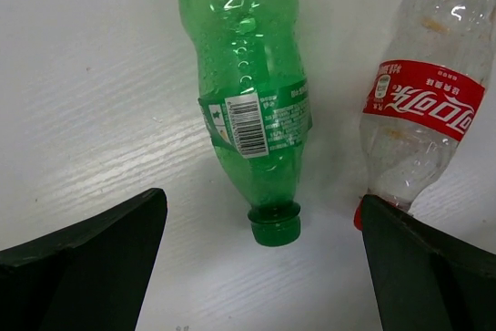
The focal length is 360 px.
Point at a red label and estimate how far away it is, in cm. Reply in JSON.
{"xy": [430, 121], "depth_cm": 17.8}
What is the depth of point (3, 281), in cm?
6.3
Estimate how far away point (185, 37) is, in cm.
22.4
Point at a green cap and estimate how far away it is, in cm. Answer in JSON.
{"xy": [276, 228], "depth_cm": 20.7}
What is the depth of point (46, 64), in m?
0.220
